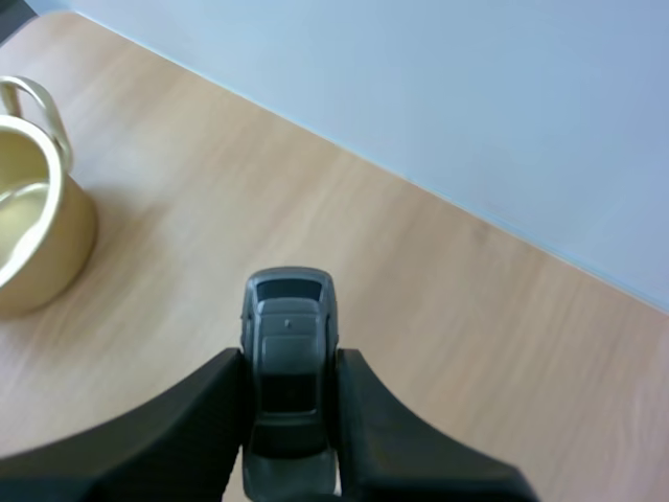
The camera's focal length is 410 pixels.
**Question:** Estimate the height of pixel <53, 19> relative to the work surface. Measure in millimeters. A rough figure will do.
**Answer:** about 0 mm

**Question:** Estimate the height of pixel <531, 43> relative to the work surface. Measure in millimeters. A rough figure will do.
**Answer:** about 159 mm

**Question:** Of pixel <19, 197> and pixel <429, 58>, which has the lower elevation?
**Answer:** pixel <19, 197>

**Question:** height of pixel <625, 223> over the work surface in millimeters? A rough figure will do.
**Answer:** about 72 mm

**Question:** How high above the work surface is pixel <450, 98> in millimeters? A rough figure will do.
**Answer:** about 110 mm

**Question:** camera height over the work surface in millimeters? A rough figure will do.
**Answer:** about 291 mm

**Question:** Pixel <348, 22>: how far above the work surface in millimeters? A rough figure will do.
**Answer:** about 135 mm

